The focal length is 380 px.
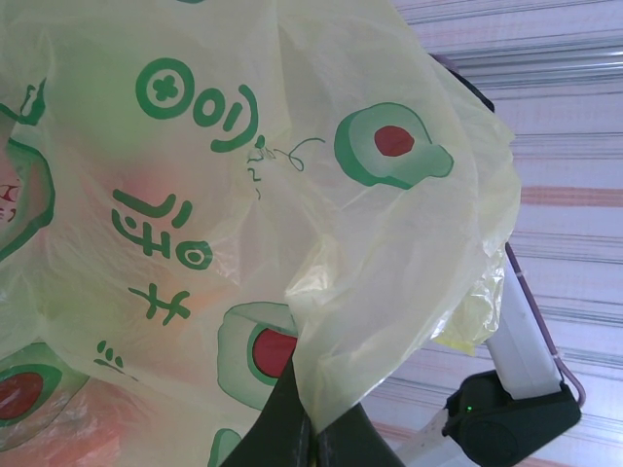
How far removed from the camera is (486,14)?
2.010 ft

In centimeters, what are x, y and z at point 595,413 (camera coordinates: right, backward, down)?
(53.1, -69.3, 33.6)

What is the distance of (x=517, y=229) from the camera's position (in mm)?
745

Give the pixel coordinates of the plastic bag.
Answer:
(194, 194)

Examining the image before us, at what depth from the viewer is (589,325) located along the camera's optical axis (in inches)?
27.48

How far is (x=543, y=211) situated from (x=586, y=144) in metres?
0.14

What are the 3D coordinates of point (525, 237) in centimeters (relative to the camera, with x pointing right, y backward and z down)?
(42.8, -74.0, 1.3)

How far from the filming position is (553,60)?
2.310 feet

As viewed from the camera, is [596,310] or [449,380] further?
[449,380]

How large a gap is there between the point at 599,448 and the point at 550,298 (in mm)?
279

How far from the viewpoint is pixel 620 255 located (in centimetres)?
68.1

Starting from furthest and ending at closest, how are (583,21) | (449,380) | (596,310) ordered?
(449,380)
(596,310)
(583,21)

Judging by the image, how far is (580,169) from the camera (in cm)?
70.6

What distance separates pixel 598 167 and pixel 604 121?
0.09m

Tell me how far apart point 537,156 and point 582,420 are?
1.657ft

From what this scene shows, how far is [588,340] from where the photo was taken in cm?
69.8

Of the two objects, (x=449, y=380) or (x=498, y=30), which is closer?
(x=498, y=30)

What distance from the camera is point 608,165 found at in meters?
0.69
